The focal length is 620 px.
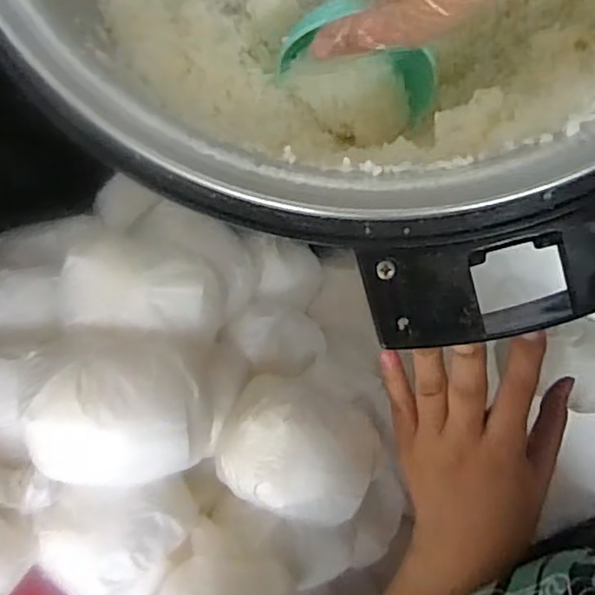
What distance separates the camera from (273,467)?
0.317 meters

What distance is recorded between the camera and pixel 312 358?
0.400 m

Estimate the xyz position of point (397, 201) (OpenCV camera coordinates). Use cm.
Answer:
(3.8, -3.7, 23.9)

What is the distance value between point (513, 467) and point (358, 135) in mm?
214

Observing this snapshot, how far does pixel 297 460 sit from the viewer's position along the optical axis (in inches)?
12.44

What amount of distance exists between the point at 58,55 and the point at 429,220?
15.5 centimetres

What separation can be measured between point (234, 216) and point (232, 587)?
196 millimetres

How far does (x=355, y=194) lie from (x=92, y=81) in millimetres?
108

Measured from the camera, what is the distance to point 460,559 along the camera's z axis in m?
0.332

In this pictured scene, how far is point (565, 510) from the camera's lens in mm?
557

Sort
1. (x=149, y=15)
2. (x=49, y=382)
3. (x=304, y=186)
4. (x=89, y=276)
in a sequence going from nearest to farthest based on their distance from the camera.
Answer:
(x=304, y=186) → (x=49, y=382) → (x=89, y=276) → (x=149, y=15)

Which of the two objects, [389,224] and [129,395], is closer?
[389,224]

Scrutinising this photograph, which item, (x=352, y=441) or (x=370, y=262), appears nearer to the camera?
(x=370, y=262)

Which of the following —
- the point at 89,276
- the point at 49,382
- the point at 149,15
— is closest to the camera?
the point at 49,382

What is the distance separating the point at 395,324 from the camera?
251 millimetres

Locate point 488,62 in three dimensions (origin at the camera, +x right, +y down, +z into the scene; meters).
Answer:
(0.116, -0.142, 0.378)

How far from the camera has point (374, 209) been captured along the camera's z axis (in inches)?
9.47

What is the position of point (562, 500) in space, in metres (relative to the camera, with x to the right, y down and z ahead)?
(0.237, 0.182, 0.558)

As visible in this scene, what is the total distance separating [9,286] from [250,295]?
13.9cm

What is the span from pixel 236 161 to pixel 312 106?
16.8 centimetres

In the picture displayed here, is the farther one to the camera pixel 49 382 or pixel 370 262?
pixel 49 382

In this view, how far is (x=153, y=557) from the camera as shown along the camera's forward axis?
0.327 metres

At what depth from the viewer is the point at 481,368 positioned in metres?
0.294
